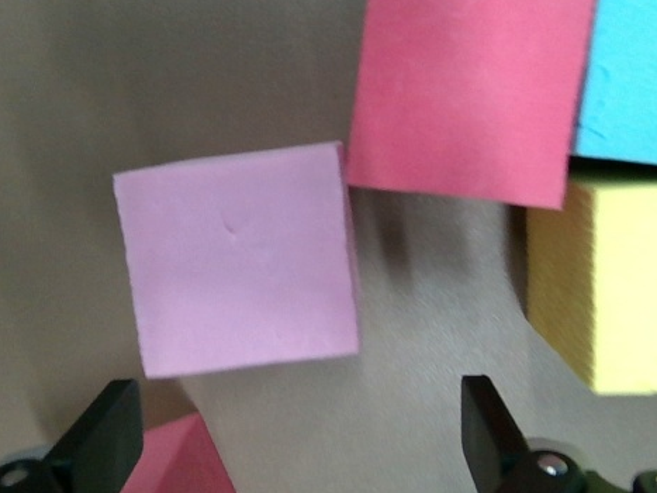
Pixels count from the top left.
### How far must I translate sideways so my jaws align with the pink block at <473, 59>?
4.6 centimetres right

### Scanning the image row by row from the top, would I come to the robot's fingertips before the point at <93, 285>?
no

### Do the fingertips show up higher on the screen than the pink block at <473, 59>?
no

